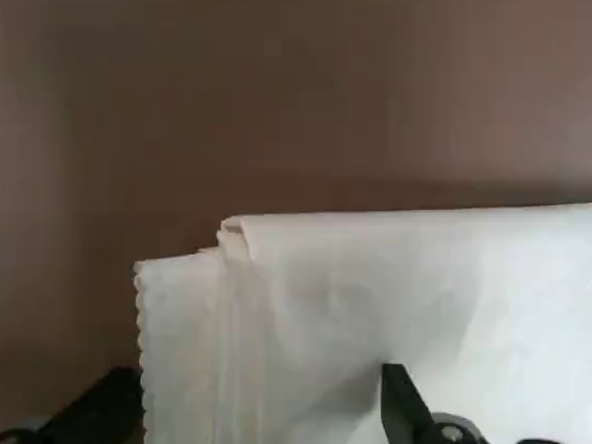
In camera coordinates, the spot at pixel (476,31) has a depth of eighteen centimetres.
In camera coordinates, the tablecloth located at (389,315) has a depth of fourteen centimetres.
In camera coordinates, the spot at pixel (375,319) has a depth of fourteen centimetres.
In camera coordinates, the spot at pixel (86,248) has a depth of thirteen centimetres.
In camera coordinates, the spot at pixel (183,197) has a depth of fourteen centimetres.
